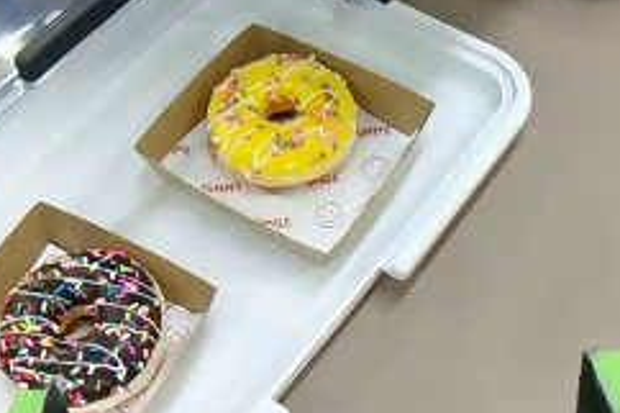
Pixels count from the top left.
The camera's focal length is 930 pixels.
> Which would a vertical shutter slit moving right-to-left across the frame expose first, the sprinkled donut seen at x=78, y=334 or the yellow donut seen at x=283, y=119?
the yellow donut
> After mirroring the image horizontally, which of the two has the smaller x coordinate, the yellow donut seen at x=283, y=119 or the sprinkled donut seen at x=78, y=334?
the yellow donut
